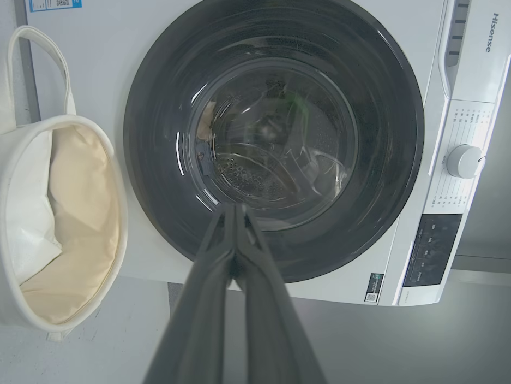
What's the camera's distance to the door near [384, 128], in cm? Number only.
39
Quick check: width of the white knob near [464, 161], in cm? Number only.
5
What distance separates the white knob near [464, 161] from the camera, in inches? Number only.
16
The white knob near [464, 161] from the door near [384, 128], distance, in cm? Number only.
14
